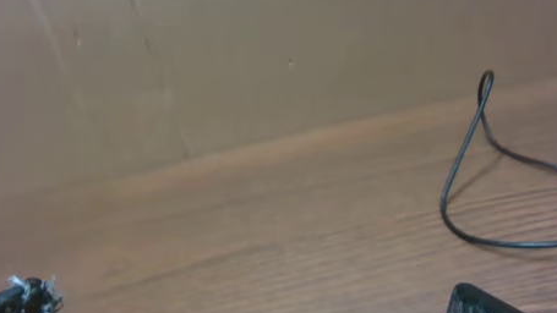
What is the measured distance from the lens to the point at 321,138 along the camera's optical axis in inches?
23.04

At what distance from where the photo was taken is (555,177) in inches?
15.34

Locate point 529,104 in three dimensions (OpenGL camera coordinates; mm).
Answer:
(322, 67, -526)

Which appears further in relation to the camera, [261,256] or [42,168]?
[42,168]

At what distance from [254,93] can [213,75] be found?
66mm

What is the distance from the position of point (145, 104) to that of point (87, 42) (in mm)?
120

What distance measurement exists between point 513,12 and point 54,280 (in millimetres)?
675

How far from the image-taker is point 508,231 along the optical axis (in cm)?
34.3

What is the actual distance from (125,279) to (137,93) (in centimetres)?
30.2

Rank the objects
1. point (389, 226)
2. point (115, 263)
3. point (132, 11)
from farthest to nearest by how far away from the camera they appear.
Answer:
point (132, 11) > point (115, 263) > point (389, 226)

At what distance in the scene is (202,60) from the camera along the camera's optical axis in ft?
1.898

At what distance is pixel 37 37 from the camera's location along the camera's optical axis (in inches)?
22.02

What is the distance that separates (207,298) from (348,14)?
1.357 ft

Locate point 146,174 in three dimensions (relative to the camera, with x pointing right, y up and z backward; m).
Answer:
(-0.212, -0.029, -0.626)

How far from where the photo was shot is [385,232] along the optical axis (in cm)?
37.7

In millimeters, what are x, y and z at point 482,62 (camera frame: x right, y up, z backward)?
(293, 135, -585)

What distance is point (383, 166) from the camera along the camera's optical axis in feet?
1.575

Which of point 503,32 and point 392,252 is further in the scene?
point 503,32

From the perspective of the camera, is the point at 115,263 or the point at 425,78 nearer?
the point at 115,263

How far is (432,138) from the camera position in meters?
0.508

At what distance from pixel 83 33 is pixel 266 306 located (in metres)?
0.466

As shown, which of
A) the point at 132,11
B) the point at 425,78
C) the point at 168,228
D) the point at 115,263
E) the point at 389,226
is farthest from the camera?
the point at 425,78

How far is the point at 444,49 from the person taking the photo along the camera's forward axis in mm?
575
